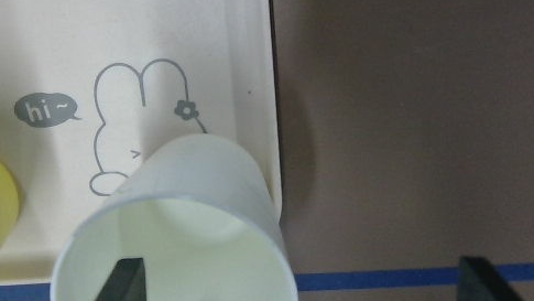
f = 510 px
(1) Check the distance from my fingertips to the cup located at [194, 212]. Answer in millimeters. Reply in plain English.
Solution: Straight-line range from the fingertips to the cup located at [194, 212]: 96 millimetres.
